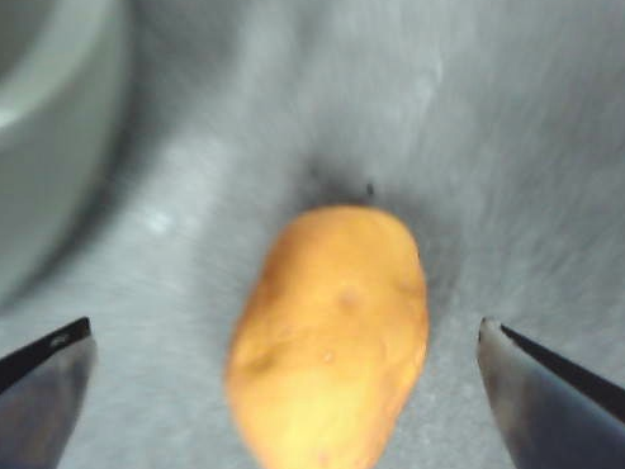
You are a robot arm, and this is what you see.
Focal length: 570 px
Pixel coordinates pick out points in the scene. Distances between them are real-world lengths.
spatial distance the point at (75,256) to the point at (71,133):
0.07 meters
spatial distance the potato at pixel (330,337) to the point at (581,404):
0.09 meters
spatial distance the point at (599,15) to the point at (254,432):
0.21 meters
